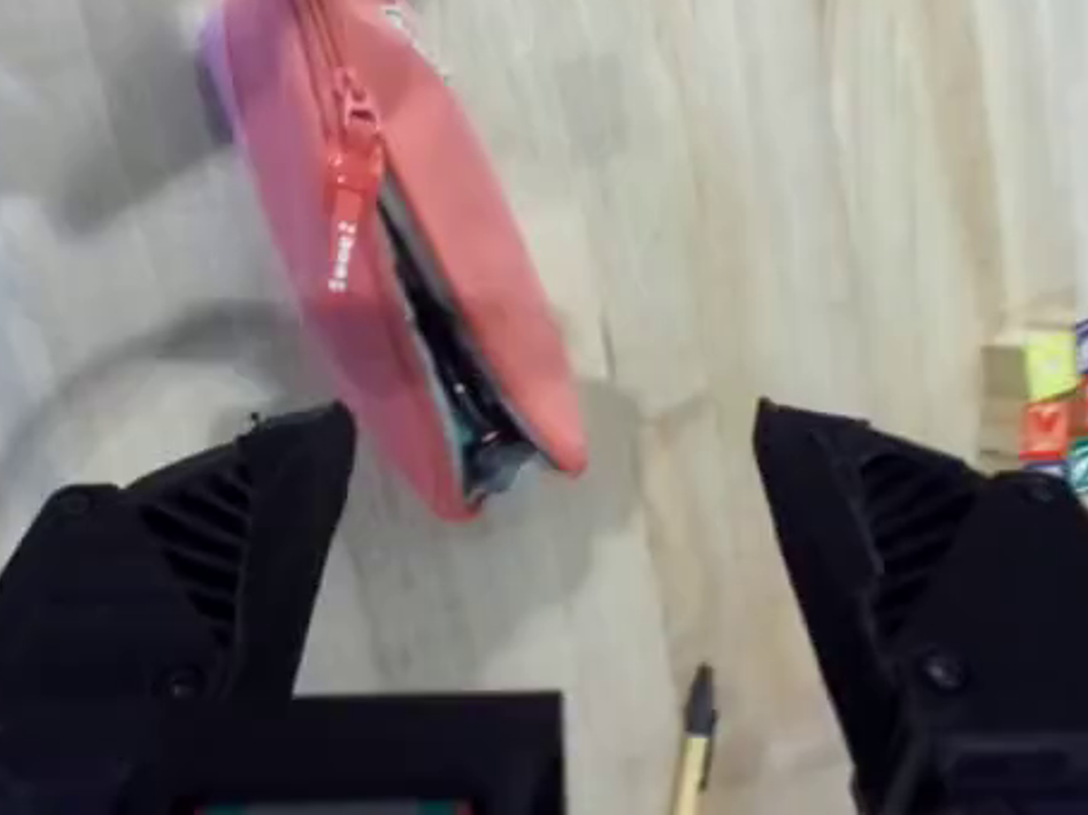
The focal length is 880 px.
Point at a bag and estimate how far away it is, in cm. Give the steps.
Pixel: (425, 310)
Edges: (285, 263), (497, 180)
Span in pixels = sqrt((497 - 285)^2 + (263 - 180)^2) = 228 px
True span: about 8.7 cm
Depth = focal length * true span / span in pixels = 880 * 8.7 / 228 = 33.6 cm
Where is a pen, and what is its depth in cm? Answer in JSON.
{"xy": [700, 717], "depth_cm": 43.5}
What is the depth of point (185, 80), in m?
0.348
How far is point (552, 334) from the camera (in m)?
0.342
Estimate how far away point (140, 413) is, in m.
0.355
